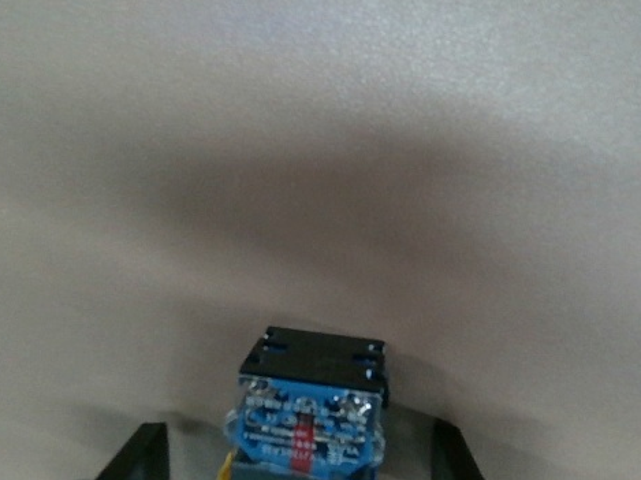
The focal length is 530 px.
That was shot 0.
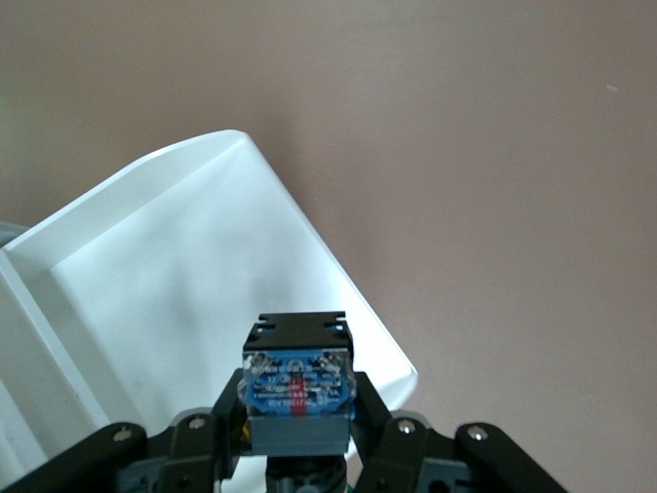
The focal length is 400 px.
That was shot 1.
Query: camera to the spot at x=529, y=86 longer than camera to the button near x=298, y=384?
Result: Yes
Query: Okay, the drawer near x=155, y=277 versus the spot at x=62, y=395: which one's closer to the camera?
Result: The spot at x=62, y=395
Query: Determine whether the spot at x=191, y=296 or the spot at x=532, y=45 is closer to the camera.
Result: The spot at x=191, y=296
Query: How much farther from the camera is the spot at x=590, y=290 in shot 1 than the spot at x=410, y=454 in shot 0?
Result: 0.247 m
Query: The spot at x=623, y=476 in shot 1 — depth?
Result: 0.370 m
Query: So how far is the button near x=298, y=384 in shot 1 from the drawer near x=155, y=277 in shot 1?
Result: 0.255 m
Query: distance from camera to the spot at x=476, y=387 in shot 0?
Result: 0.139 m
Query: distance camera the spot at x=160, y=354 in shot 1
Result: 0.324 m
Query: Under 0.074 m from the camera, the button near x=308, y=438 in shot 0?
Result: No
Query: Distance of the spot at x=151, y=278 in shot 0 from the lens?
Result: 0.144 m
